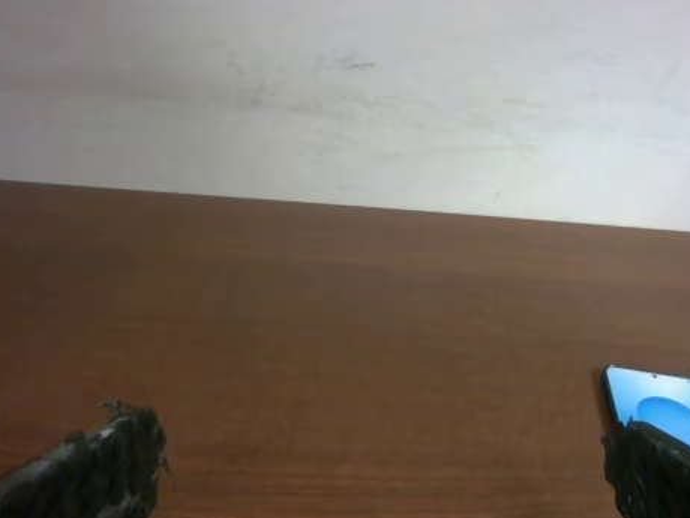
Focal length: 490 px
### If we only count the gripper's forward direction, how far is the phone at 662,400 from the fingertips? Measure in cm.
20.1cm

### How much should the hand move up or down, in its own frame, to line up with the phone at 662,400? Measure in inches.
down by 6.4in

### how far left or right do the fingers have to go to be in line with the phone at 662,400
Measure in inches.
right by 7.5in

